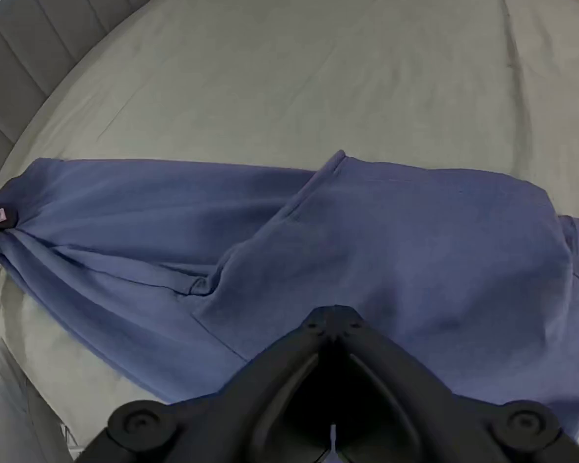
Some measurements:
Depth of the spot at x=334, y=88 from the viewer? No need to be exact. 0.24 m
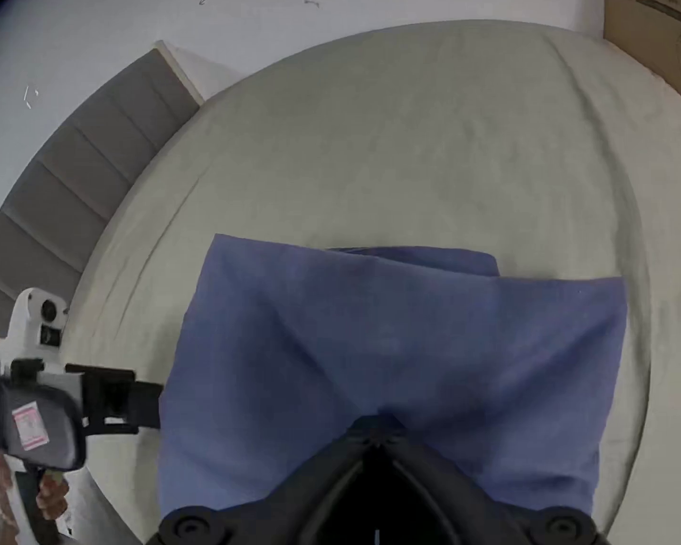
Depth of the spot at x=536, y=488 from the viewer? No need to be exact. 0.08 m
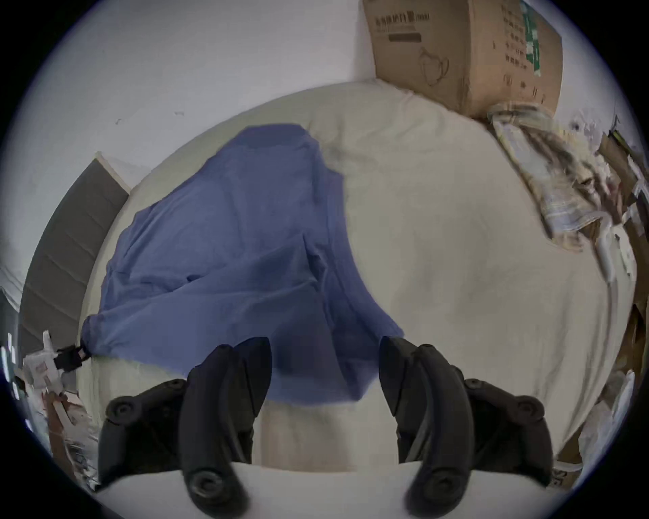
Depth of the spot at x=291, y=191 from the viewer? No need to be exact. 0.25 m
